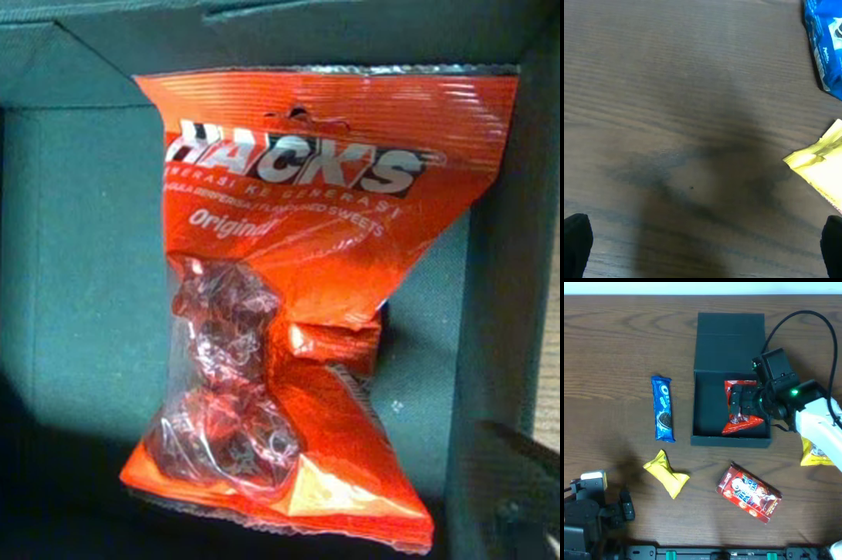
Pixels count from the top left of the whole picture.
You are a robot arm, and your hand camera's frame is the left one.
Compute the depth of the packet near (297, 312) in camera coordinates.
5.7 in
Alignment to the packet near (297, 312), two components please: lateral and vertical.
Right 0.9 in, up 0.1 in
